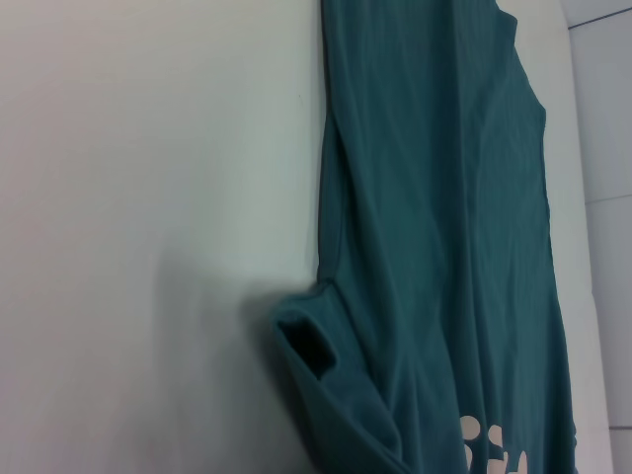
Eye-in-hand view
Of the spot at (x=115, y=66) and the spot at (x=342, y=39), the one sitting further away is the spot at (x=342, y=39).
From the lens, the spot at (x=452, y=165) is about 39.6 centimeters away.
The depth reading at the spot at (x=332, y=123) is 27.6 centimeters.
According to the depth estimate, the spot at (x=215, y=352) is 19.1 centimeters from the camera.
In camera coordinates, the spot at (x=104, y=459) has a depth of 15.1 centimeters.
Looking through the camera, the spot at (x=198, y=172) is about 19.7 centimeters away.
